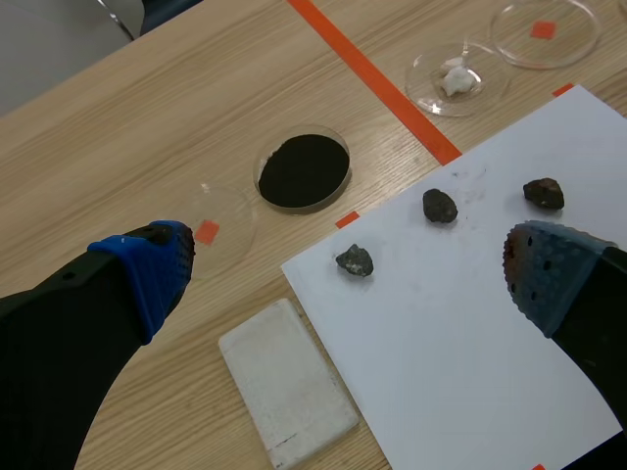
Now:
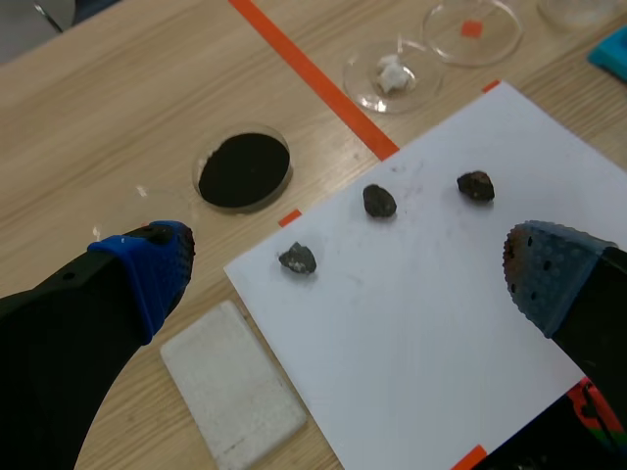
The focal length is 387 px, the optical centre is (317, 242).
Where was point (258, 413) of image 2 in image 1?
[311, 411]
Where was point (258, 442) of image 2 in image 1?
[310, 439]
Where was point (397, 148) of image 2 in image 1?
[459, 152]
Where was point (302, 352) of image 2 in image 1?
[356, 354]
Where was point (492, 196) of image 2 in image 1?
[561, 205]
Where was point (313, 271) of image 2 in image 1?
[369, 274]
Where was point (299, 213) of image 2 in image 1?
[356, 216]
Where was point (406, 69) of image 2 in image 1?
[471, 71]
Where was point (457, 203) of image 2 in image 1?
[522, 210]
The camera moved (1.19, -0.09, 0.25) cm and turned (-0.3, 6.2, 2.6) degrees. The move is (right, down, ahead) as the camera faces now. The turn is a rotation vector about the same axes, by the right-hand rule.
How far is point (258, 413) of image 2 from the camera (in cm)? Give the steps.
In image 1: (311, 411)
Lens distortion: small
With the camera's turn undone = (311, 411) rotated by (0.3, -6.2, -2.6) degrees = (277, 411)
Shift in x = 277 - 258 = 19 px
Pixels from centre = 277 - 317 = -40 px
Depth = (focal length × move right - pixels from centre × move ahead) / shift = (387 × 1.19 - (-40) × 0.25) / 19 = (460.53 - (-10)) / 19 = 470.53 / 19 = 24.8 cm
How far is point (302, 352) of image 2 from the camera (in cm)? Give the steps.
In image 1: (356, 354)
Lens distortion: small
With the camera's turn undone = (356, 354) rotated by (0.3, -6.2, -2.6) degrees = (319, 350)
Shift in x = 319 - 302 = 17 px
Pixels from centre = 319 - 317 = 2 px
Depth = (focal length × move right - pixels from centre × move ahead) / shift = (387 × 1.19 - 2 × 0.25) / 17 = (460.53 - 0.5) / 17 = 460.03 / 17 = 27.1 cm
